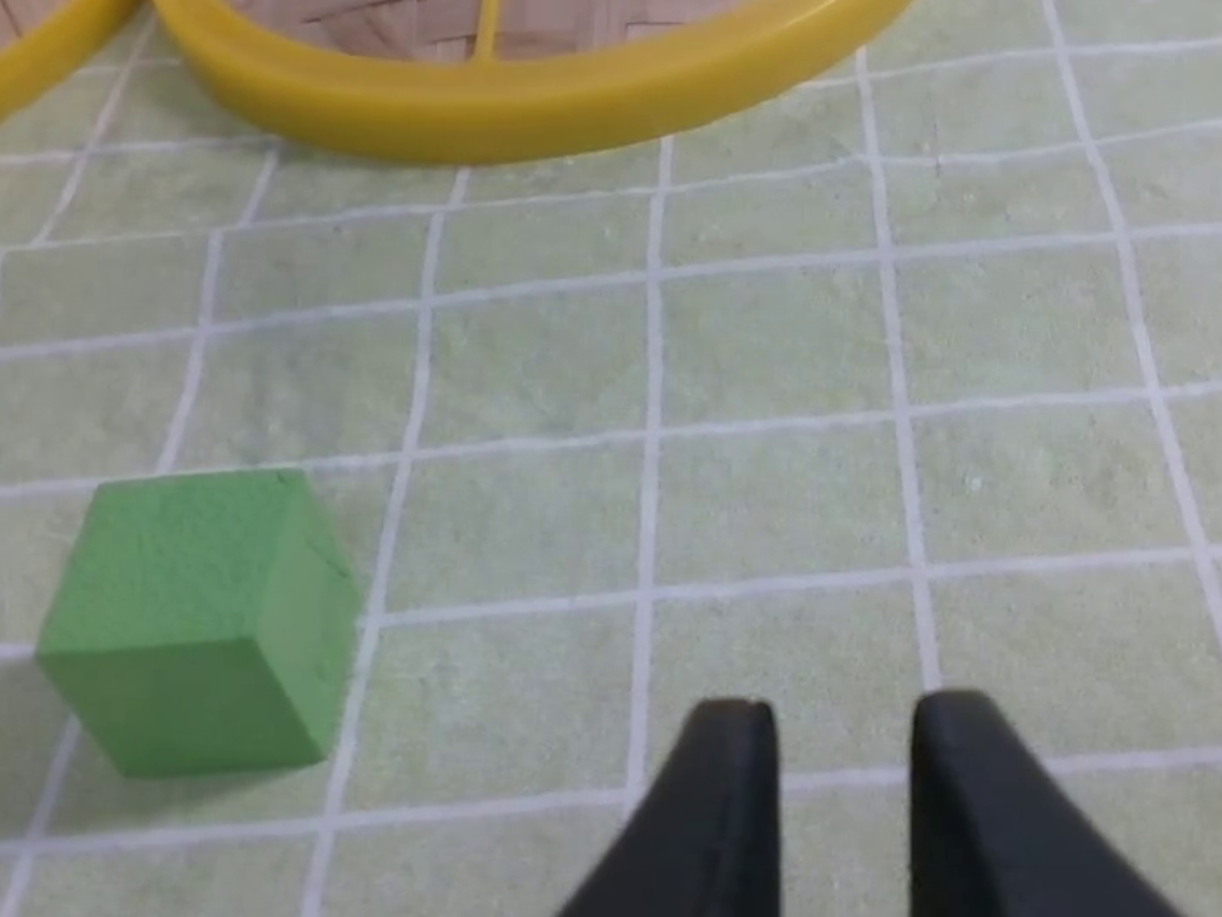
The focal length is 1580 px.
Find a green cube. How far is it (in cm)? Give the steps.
Location: (192, 652)
Endpoints: (40, 635), (355, 614)
Apparent size = √((355 - 40)² + (635 - 614)²) = 316 px
True size ≈ 5.1 cm
Distance from the camera = focal length × true size / apparent size = 1580 × 5.1 / 316 = 25.5 cm
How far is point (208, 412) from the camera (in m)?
0.32
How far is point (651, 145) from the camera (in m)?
0.38
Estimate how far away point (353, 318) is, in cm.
33.6
